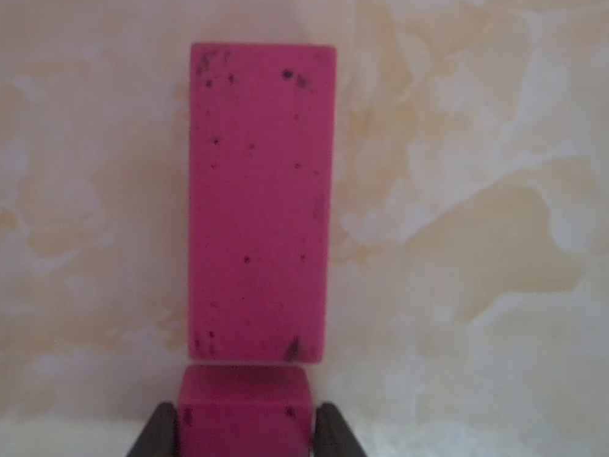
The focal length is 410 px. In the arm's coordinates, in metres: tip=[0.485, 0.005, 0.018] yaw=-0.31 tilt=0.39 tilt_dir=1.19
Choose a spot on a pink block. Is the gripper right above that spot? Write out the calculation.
Pink block: at (261, 88)
Spot straight below the gripper: (247, 423)
Offset right in the image ≈ 0.003 m
Offset up in the image ≈ 0.070 m
Image right, in the arm's axes = (cos(yaw), sin(yaw)) = (cos(-0.31), sin(-0.31)) = (0.952, -0.305)
Image up, in the arm's axes = (-sin(yaw), cos(yaw)) = (0.305, 0.952)
Move = offset right · image right + offset up · image up = 0.003 · (0.952, -0.305) + 0.070 · (0.305, 0.952) = (0.024, 0.066) m
Target = tip + move = (0.485, 0.005) + (0.024, 0.066) = (0.509, 0.071) m
Distance to move = √(0.024² + 0.066²) = 0.070 m
Lined up (within 0.02 m)? 0.070 ≥ 0.02, so no
